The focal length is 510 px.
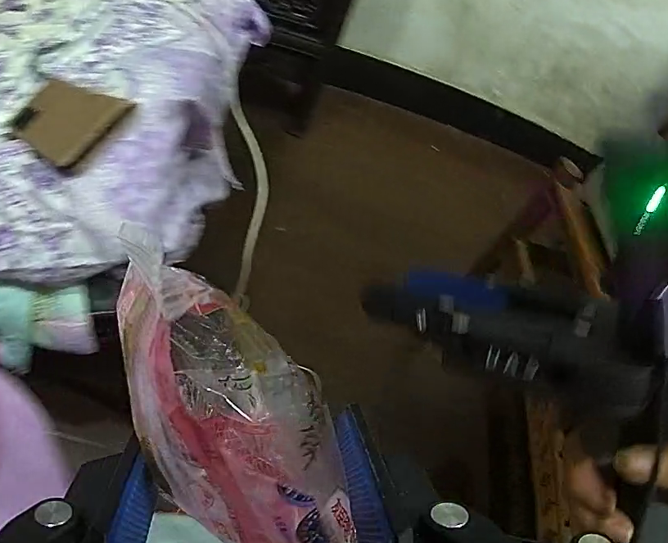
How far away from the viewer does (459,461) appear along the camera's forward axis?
798mm

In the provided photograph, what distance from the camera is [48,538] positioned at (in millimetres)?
61

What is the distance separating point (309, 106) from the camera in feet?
3.607

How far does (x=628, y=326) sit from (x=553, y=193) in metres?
0.516

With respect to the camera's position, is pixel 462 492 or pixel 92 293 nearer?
pixel 92 293

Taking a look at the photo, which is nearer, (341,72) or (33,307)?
(33,307)

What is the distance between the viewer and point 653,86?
3.959 ft

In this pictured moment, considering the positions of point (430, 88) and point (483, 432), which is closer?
point (483, 432)

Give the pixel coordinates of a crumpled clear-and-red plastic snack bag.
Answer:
(240, 427)

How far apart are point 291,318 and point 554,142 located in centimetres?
108.2

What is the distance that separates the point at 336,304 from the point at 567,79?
0.975 meters

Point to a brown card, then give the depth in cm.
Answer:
(72, 120), 38.6 cm

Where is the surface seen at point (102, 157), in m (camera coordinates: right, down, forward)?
(-0.188, -0.096, 0.376)

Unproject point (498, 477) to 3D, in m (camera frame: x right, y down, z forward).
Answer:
(0.301, 0.353, 0.803)

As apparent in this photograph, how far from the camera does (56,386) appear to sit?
0.625 metres

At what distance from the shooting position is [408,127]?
1332 mm

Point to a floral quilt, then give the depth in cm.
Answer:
(6, 63), 49.2 cm

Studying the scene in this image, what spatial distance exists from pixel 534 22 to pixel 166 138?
113.6 centimetres

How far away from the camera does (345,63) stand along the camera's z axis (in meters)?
1.278

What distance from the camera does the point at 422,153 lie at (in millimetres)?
1274
